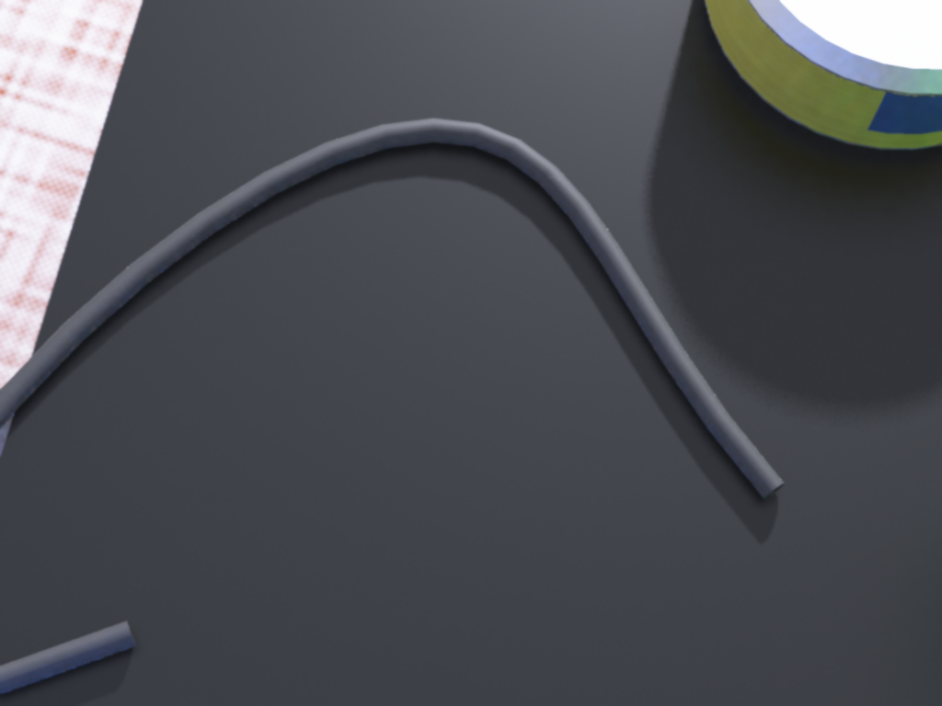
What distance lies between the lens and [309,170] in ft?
1.57

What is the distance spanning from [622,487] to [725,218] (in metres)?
0.07

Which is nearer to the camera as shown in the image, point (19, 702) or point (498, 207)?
point (19, 702)

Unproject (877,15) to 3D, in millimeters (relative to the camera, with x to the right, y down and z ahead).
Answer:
(89, -74, 465)

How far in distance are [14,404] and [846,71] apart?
19.3 cm

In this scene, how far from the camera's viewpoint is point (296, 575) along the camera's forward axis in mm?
448

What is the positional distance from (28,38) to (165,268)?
6.9 centimetres

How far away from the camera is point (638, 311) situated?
1.540 ft

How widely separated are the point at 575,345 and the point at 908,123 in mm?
90

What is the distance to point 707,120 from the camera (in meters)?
0.49

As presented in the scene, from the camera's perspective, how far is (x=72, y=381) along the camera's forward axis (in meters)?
0.46

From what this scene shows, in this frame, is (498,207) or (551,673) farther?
(498,207)

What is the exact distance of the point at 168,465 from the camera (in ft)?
1.50

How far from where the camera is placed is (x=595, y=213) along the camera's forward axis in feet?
1.57

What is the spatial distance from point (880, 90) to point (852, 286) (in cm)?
4.5

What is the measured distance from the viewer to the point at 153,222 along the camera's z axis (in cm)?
47.6

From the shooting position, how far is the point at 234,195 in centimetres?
47.4

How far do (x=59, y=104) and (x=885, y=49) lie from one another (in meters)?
0.19

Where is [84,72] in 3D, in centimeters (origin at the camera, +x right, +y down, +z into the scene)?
(-8.9, -6.5, 49.2)

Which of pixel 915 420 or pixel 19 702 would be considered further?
pixel 915 420

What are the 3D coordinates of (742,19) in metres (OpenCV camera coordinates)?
(0.061, -0.075, 0.477)
